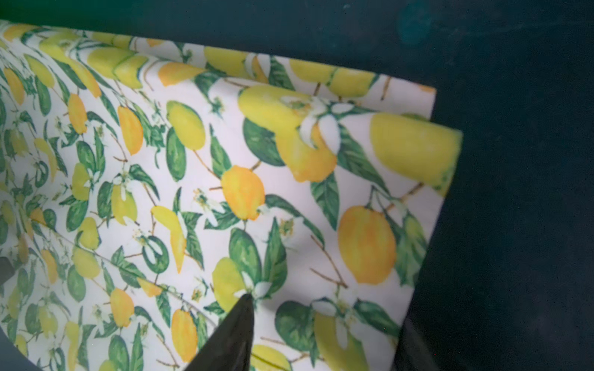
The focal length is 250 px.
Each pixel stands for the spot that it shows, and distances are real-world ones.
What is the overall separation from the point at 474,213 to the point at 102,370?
0.212 metres

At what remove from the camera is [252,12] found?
0.107 m

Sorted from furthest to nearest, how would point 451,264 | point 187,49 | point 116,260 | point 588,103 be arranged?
point 116,260, point 187,49, point 451,264, point 588,103

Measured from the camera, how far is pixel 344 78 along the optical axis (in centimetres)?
8.7

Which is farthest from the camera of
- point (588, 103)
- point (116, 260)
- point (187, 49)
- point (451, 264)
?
point (116, 260)

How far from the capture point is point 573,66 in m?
0.062

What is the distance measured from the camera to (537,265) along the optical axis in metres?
0.074

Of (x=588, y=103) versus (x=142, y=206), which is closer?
(x=588, y=103)

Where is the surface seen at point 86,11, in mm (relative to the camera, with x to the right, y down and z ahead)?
(-132, -103, 163)

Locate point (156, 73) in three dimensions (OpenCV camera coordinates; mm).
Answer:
(-56, -42, 103)

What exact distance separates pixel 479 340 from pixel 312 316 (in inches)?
2.29

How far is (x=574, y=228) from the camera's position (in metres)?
0.068

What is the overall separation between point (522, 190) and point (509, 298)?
34 millimetres

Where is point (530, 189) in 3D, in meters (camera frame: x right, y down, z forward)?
(0.072, 0.001, 0.072)

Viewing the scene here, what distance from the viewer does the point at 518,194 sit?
0.073 metres

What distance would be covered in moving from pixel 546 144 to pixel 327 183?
6.6cm

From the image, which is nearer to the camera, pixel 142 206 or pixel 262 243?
pixel 262 243

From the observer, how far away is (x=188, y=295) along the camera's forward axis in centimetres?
12.2

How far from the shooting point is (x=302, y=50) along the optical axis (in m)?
0.099

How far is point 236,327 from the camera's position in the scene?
0.083 meters

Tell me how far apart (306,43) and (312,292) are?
88 millimetres

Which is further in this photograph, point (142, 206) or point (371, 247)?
point (142, 206)

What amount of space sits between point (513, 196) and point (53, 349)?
281 mm
